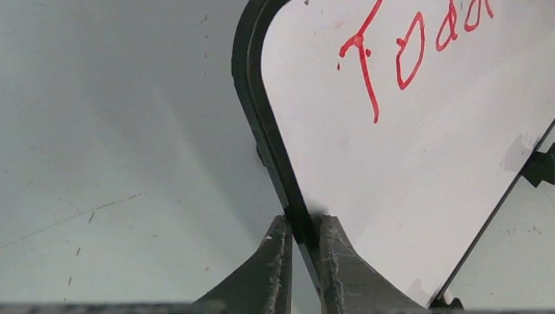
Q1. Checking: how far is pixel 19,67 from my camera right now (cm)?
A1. I'd say 28.4 cm.

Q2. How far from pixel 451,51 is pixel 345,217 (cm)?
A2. 8.2 cm

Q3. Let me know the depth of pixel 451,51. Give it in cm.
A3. The depth is 17.9 cm.

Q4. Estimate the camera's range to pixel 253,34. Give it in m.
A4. Its depth is about 0.110 m.

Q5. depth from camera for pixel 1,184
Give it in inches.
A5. I'd say 10.0 in.

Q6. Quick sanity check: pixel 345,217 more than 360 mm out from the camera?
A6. no

